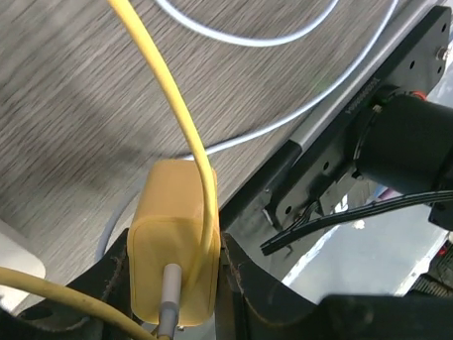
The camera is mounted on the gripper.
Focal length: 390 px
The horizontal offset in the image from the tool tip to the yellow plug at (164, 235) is 0.3 cm to the left.
